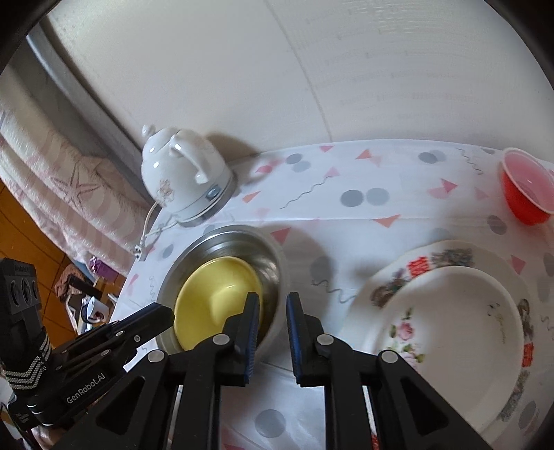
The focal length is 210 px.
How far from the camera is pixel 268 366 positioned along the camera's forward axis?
0.607ft

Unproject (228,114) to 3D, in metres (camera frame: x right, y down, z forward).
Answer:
(-0.083, -0.240, 0.345)

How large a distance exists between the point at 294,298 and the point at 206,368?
0.061 m

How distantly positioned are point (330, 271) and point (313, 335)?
0.141 metres

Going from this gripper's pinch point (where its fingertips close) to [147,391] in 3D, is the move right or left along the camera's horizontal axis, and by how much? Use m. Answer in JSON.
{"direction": "left", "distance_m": 0.040}

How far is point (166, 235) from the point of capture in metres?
0.405

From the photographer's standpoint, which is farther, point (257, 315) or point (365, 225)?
point (365, 225)

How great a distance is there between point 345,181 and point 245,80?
0.235m

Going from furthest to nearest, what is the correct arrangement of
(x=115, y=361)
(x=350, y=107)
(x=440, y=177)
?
(x=350, y=107) > (x=440, y=177) > (x=115, y=361)

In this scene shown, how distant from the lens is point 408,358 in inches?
4.94

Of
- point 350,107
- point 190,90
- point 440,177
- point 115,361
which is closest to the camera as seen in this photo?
point 115,361

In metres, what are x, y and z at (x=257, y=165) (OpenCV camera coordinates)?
(-0.028, -0.146, 0.390)

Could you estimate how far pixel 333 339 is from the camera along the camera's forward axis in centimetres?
7.8

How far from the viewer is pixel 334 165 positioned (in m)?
0.303

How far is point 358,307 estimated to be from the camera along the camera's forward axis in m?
0.151

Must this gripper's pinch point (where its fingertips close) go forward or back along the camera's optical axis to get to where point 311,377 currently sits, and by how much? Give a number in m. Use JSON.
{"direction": "back", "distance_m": 0.066}

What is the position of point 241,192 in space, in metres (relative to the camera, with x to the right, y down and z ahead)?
(-0.054, -0.086, 0.365)

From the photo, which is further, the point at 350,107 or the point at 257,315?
the point at 350,107

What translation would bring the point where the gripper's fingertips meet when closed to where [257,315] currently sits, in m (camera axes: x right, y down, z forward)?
(-0.009, 0.001, -0.025)

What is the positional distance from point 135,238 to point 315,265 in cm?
49.2

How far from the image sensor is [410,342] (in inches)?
5.19

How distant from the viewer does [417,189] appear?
21.9cm

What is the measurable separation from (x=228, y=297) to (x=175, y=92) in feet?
1.281

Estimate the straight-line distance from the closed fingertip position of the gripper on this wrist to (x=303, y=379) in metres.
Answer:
0.068

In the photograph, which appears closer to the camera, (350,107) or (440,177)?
(440,177)

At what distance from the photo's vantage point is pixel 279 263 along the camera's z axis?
187 mm

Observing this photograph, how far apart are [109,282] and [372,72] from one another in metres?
1.256
